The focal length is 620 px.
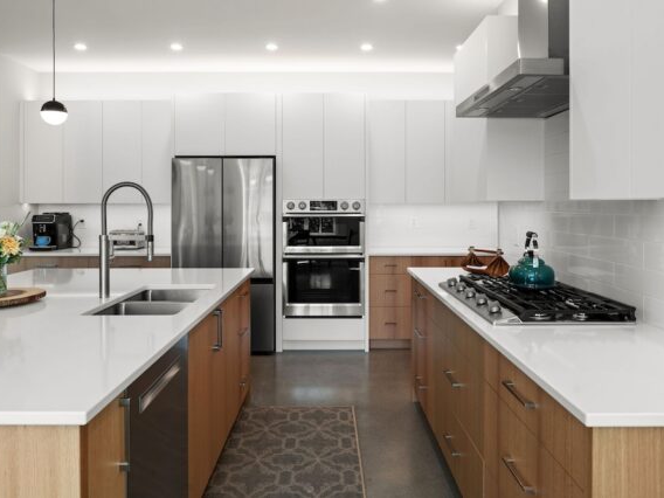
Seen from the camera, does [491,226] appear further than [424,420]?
Yes

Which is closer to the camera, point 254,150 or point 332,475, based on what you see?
point 332,475

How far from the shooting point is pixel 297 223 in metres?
5.71

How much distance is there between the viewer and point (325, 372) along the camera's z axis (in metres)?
5.00

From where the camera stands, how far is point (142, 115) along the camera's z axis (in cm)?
603

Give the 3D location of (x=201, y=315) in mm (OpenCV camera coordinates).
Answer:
(-516, 262, 2439)

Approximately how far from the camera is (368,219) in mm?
6014

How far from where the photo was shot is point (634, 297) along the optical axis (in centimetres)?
238

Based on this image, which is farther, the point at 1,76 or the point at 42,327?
the point at 1,76

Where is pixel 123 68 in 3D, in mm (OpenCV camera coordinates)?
(-2154, -1865, 6360)

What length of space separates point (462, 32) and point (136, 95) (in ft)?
11.1

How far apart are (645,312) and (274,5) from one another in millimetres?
3343

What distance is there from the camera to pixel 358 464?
10.4 ft

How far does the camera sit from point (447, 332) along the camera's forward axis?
9.54 ft

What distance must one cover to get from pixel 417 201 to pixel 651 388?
4690 mm

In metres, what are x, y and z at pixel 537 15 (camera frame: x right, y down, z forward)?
(0.89, -1.02, 2.68)

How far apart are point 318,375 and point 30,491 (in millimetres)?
3649

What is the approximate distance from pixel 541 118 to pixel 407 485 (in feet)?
6.84

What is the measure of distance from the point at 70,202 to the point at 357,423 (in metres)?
3.97

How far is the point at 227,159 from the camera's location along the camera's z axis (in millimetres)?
5566

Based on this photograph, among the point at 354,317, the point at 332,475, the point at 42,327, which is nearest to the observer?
the point at 42,327

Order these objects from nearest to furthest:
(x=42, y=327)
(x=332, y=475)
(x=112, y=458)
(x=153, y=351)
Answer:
(x=112, y=458) < (x=153, y=351) < (x=42, y=327) < (x=332, y=475)

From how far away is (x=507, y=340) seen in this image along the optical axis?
1953 mm
